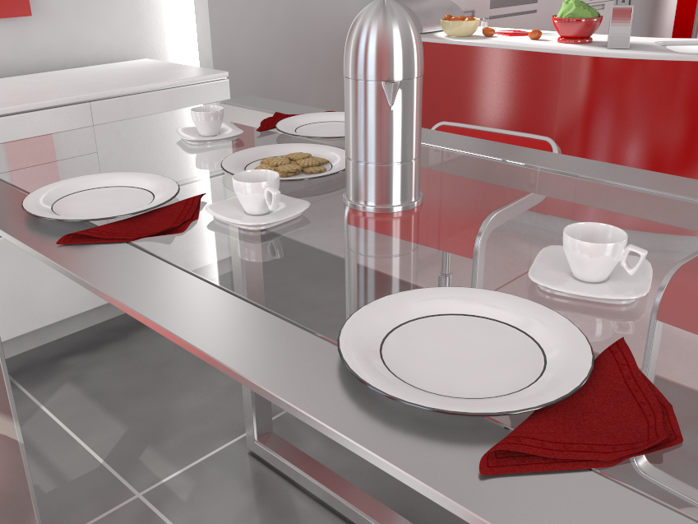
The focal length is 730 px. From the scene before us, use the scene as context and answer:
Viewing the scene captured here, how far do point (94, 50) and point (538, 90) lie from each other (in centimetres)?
201

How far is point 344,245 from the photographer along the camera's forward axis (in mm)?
875

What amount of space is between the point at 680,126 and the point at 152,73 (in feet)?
7.23

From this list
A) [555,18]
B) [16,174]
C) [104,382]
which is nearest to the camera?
[16,174]

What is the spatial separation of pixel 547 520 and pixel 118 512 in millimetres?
1653

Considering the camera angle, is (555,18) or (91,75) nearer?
(91,75)

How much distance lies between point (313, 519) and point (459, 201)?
113 cm

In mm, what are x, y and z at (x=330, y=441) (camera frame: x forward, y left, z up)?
(2131, 53, -522)

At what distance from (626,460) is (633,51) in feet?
9.93

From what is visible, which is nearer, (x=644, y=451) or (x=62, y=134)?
(x=644, y=451)

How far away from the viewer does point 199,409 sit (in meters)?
2.28

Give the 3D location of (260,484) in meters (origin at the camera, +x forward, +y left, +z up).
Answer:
(1.97, 0.24, -0.60)

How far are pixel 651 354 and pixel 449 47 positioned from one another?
3.25 meters

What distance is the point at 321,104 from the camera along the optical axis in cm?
393

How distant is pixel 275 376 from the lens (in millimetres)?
613

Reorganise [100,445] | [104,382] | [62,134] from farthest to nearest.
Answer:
[104,382] → [100,445] → [62,134]

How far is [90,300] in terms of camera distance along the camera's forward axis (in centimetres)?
270

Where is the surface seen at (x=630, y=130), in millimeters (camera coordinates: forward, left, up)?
(3208, -1227, 573)

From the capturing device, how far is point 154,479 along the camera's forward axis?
199 centimetres

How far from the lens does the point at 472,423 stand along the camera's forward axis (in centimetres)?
55

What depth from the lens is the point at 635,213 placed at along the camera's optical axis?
964mm

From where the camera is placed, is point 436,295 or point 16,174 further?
point 16,174

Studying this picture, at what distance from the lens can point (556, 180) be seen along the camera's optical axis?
1.10 metres
